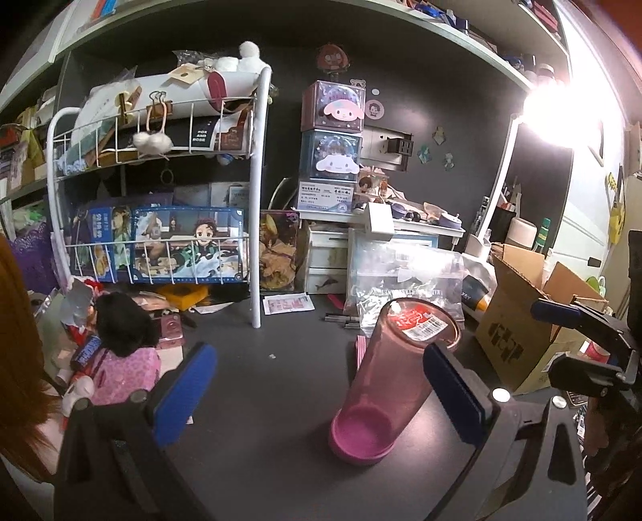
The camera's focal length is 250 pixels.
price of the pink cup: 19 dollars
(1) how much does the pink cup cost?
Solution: 19 dollars
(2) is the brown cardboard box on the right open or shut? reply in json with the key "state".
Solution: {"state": "open"}
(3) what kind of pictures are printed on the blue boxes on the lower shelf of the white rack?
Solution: anime-style characters
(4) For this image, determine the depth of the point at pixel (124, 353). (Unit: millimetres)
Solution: 209
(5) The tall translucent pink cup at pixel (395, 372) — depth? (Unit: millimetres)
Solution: 144
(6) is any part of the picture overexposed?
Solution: yes, the bright lamp at the upper right is blown out to white.
